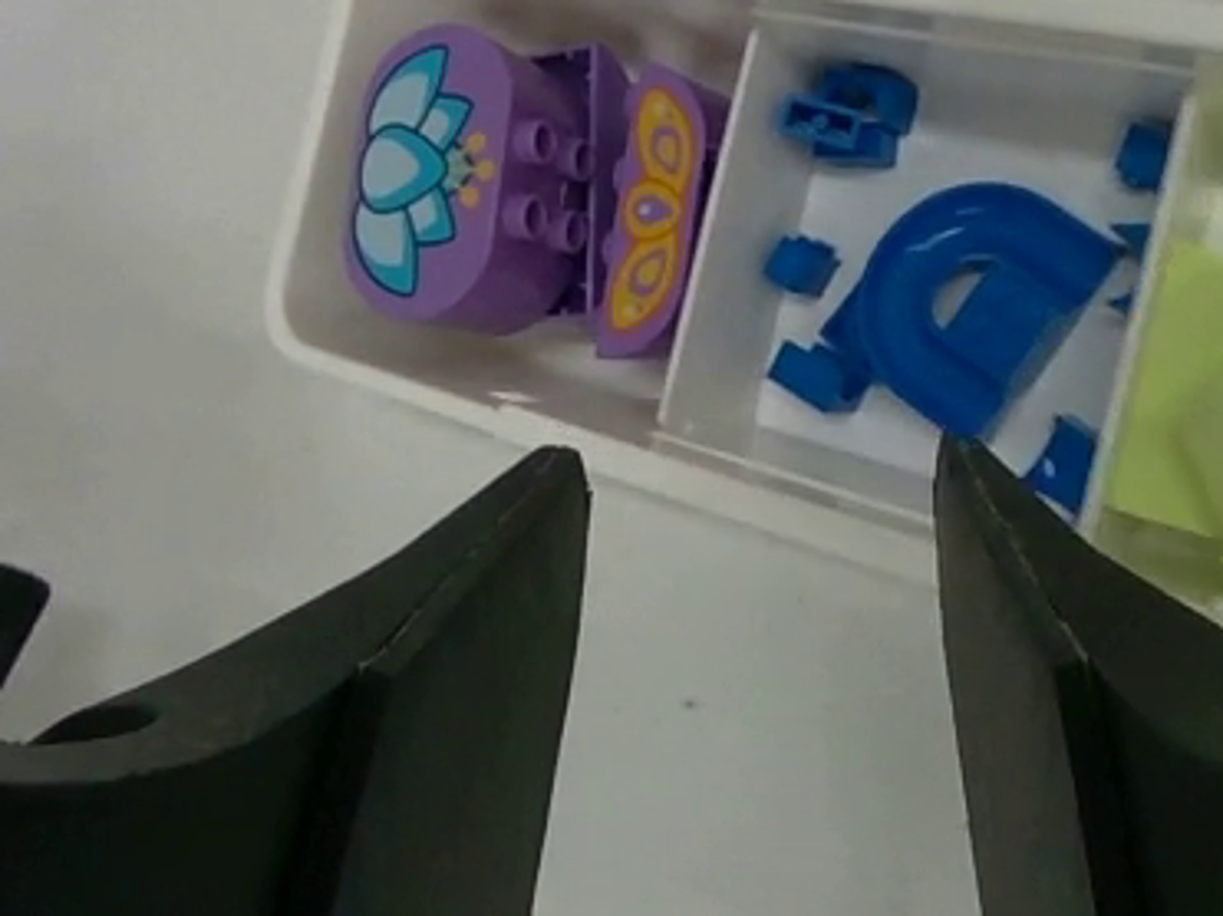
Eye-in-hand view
Suppose this picture is shown in a mirrored, selfie-style preview. Does the tiny blue lego at column 1138, row 143 appear on the right or left side of the purple lego at column 677, row 120?
Answer:
left
If you nudge a selection box from the tiny blue lego at column 1138, row 143 to the purple lego at column 677, row 120 on this image using arrow keys, do you press left or right?
Answer:
left
